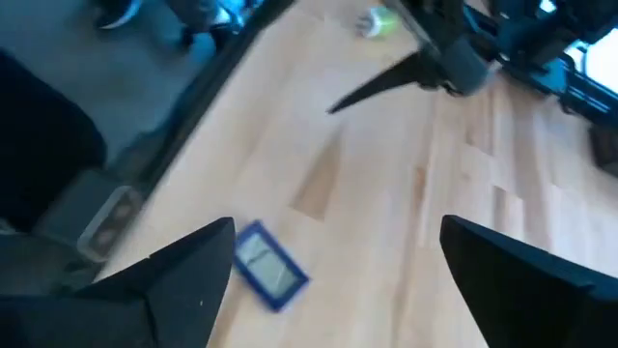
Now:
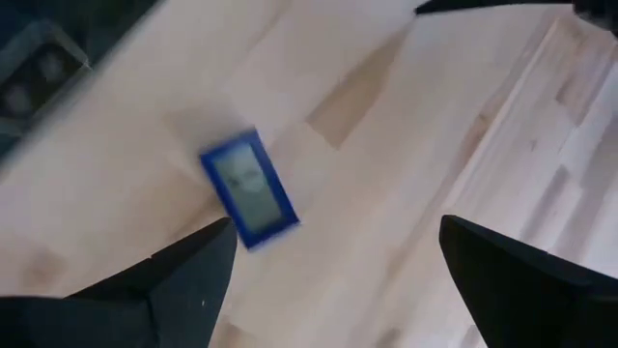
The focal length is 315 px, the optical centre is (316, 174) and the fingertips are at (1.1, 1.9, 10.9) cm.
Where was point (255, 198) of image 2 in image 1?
[271, 269]
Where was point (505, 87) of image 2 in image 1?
[425, 146]
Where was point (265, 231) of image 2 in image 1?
[285, 294]
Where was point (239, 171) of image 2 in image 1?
[254, 252]
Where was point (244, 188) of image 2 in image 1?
[261, 263]
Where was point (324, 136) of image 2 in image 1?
[308, 214]
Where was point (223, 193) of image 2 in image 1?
[246, 272]
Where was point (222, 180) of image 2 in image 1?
[243, 262]
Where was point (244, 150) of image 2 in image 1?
[254, 236]
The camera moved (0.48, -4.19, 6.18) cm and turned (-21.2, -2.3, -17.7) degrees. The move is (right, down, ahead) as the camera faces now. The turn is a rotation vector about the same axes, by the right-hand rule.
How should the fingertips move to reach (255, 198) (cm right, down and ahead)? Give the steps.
Match in image 1: (271, 269)
Lens distortion: small
With the camera's turn undone = (271, 269) rotated by (21.2, 2.3, 17.7) degrees = (277, 136)
Parallax in y = 136 - 198 = -62 px
Pixels from centre = 136 - 174 = -38 px
Depth = (focal length × move down - pixels from centre × move ahead) / parallax = (315 × (-4.19) - (-38) × 6.18) / (-62) = (-1319.85 - (-234.84)) / (-62) = -1085.01 / (-62) = 17.5 cm
Right of the camera = (x - centre x) × depth / focal length = (255 - 316) × 17.5 / 315 = -3.4 cm
Down from the camera = (y - centre y) × depth / focal length = (198 - 174) × 17.5 / 315 = 1.3 cm
From the fingertips = (right, down, depth) - fingertips = (-3.4, 1.3, 17.5) - (1.1, 1.9, 10.9) = (-4.5, -0.6, 6.6) cm
Would the fingertips close on that exact spot? no
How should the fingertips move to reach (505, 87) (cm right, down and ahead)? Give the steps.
Match in image 1: (425, 146)
Lens distortion: small
With the camera's turn undone = (425, 146) rotated by (21.2, 2.3, 17.7) degrees = (472, 62)
Parallax in x = 472 - 505 = -33 px
Pixels from centre = 472 - 316 = 156 px
Depth = (focal length × move right - pixels from centre × move ahead) / parallax = (315 × 0.48 - 156 × 6.18) / (-33) = (151.2 - 964.08) / (-33) = -812.88 / (-33) = 24.6 cm
Right of the camera ≈ 15.0 cm
Down from the camera ≈ -6.9 cm
From the fingertips = (right, down, depth) - fingertips = (15.0, -6.9, 24.6) - (1.1, 1.9, 10.9) = (13.9, -8.8, 13.7) cm
Would the fingertips close on that exact spot? no
